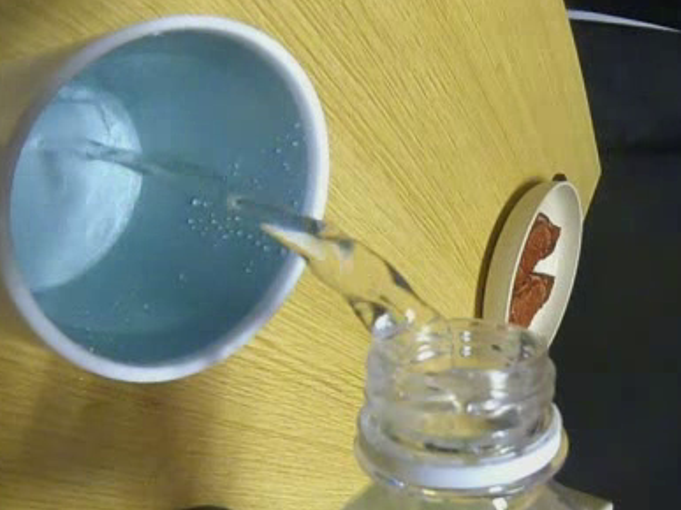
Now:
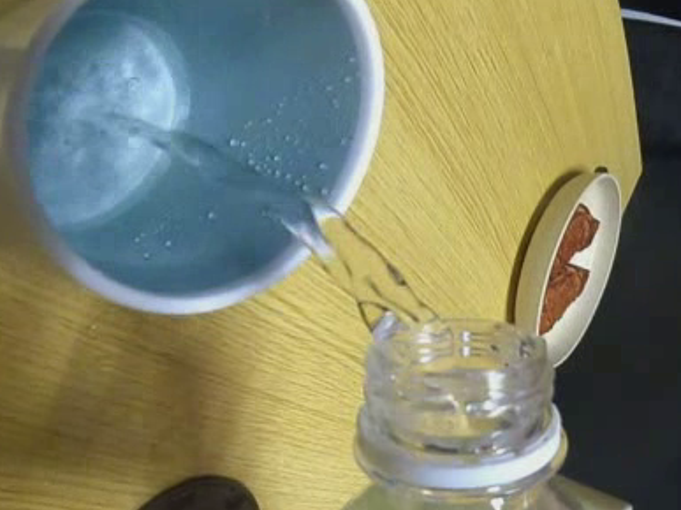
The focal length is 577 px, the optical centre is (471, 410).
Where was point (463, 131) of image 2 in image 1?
[417, 153]
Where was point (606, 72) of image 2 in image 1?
[557, 80]
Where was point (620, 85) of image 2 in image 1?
[572, 91]
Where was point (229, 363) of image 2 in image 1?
[210, 400]
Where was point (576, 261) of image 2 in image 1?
[540, 268]
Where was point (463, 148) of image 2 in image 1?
[418, 170]
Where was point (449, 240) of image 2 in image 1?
[412, 259]
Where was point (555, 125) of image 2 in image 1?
[509, 138]
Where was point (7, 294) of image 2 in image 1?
out of view
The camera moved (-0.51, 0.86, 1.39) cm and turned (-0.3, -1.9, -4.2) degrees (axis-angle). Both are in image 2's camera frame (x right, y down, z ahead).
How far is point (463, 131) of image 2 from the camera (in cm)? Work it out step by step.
In image 1: (417, 153)
Lens distortion: too large to triangulate
Estimated depth ~ 33.8 cm
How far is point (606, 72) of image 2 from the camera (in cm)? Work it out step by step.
In image 1: (557, 80)
Lens distortion: too large to triangulate
Estimated depth ~ 50.1 cm
